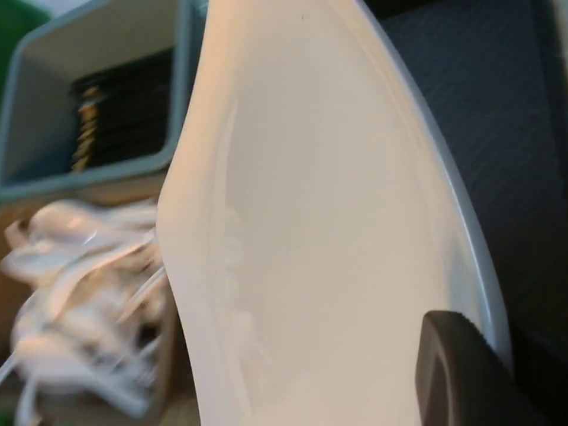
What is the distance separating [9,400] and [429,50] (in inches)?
19.85

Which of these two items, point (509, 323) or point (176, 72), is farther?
point (176, 72)

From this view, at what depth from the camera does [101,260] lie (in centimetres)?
48.8

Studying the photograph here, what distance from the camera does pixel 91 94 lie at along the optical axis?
0.71 meters

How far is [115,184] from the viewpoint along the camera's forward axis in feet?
1.66

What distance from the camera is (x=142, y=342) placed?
49.0 cm

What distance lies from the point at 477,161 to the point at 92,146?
47.7cm

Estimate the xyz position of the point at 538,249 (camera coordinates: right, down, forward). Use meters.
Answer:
(0.175, 0.026, 0.375)

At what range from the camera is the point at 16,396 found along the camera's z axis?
0.51m

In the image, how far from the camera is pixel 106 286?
0.49m

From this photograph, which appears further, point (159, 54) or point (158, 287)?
point (159, 54)

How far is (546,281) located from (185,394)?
28.3 centimetres

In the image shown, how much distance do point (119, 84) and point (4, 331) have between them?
329mm

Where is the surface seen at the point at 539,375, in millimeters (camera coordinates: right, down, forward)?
(45, 28, 95)

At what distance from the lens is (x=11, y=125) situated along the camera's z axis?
64.0cm

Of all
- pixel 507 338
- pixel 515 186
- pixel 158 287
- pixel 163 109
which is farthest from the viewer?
pixel 163 109

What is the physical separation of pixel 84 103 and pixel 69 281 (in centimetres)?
31.1

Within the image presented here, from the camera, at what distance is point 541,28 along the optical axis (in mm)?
415

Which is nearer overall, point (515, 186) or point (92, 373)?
point (515, 186)

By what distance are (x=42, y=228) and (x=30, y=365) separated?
13.5cm

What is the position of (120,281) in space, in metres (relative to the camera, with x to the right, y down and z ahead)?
(-0.151, 0.063, 0.489)

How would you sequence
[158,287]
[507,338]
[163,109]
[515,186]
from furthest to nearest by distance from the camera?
[163,109] > [158,287] > [515,186] > [507,338]

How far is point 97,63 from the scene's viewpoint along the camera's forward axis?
682mm
